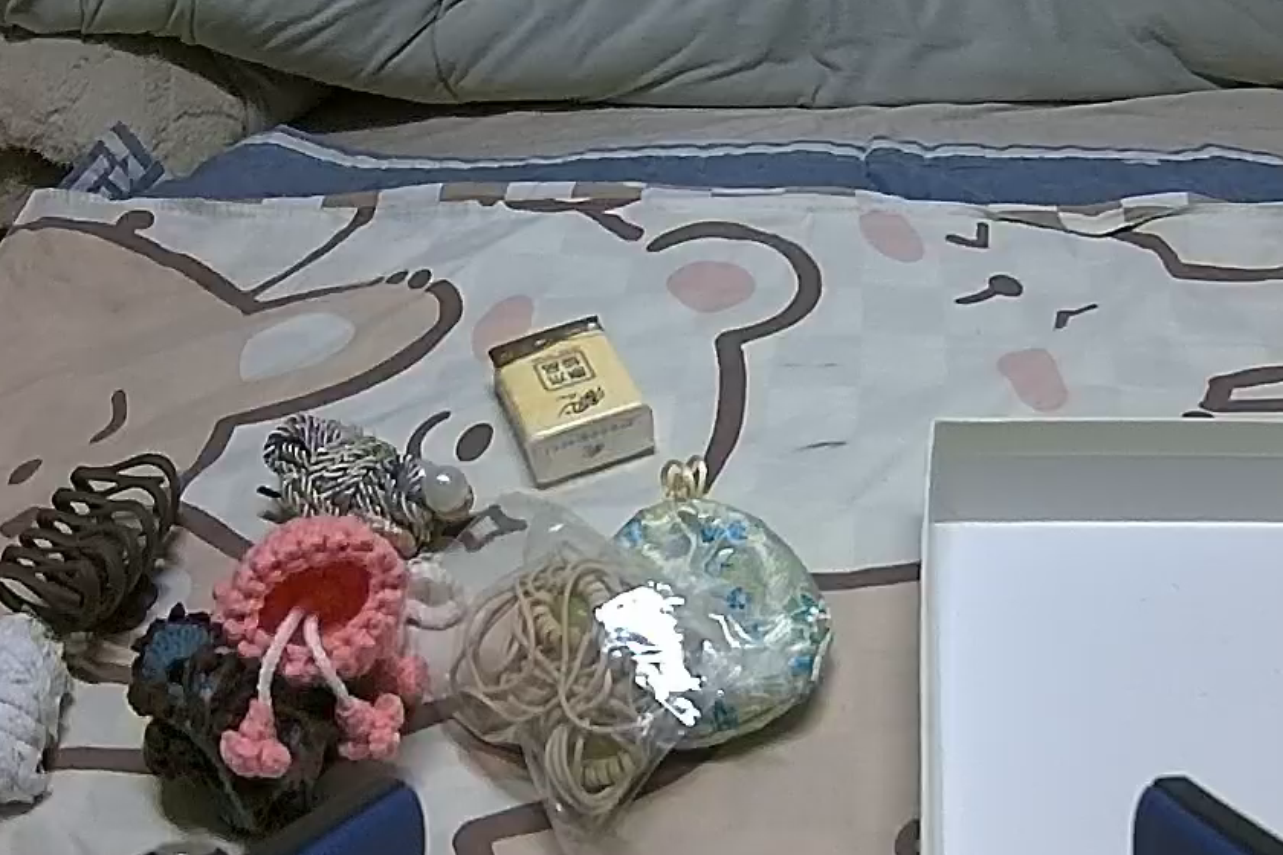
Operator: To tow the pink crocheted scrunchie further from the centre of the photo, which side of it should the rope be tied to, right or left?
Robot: Left
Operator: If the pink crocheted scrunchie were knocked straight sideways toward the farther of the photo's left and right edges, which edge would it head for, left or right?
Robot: Right
